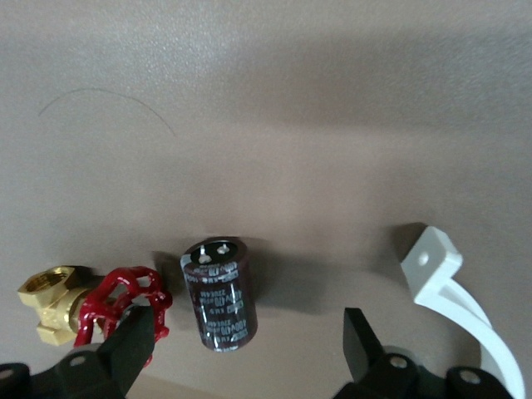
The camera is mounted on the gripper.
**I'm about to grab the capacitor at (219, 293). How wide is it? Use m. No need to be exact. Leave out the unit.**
0.03

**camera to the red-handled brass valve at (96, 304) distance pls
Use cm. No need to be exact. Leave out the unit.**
13

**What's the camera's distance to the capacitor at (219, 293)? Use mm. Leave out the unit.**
136

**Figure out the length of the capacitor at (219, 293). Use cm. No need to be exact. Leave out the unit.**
5

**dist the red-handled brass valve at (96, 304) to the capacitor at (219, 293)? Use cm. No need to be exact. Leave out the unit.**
5

